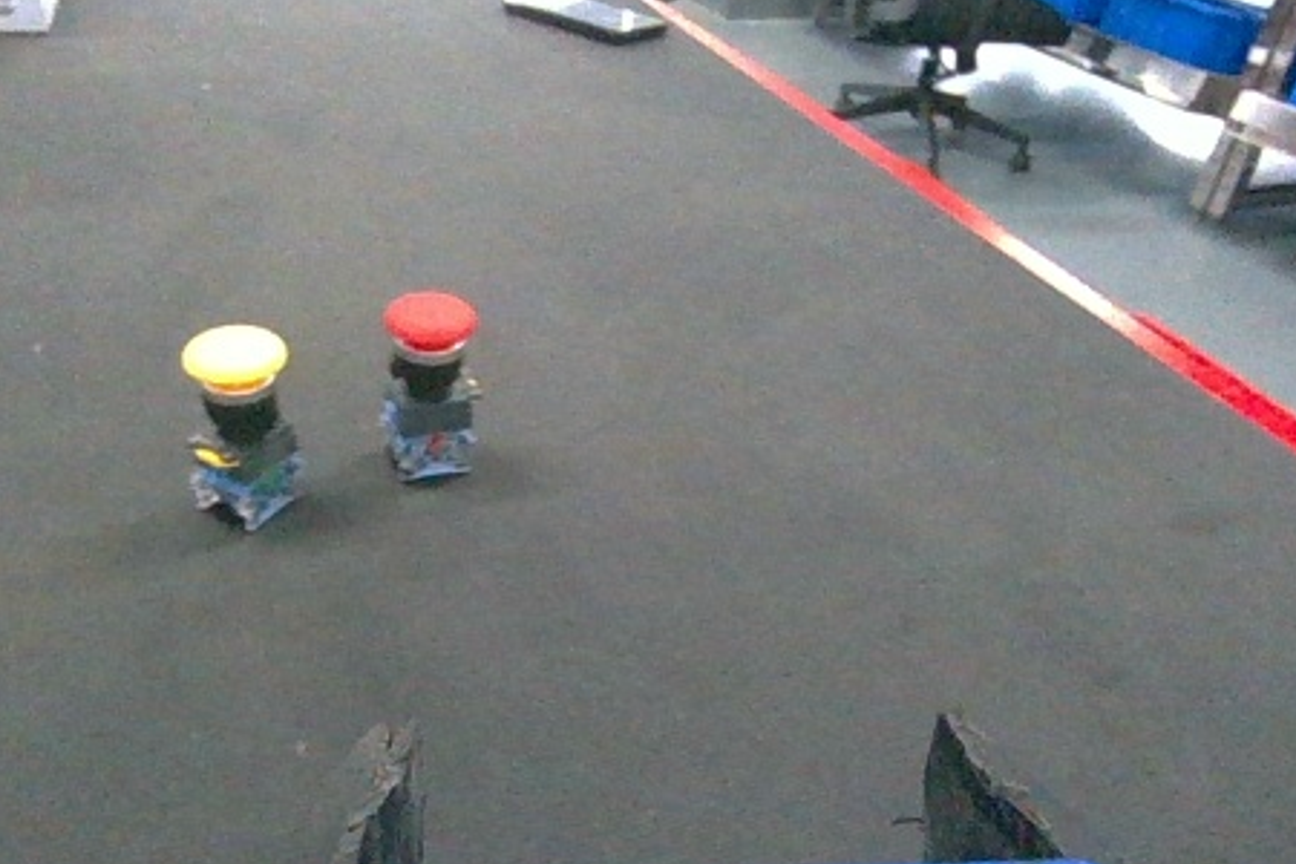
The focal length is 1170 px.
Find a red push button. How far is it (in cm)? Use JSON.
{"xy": [427, 375], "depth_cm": 49.6}
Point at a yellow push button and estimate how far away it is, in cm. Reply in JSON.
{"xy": [237, 421], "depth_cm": 46.1}
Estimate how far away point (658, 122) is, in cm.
96.9
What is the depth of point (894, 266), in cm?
77.3
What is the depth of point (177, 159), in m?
0.824
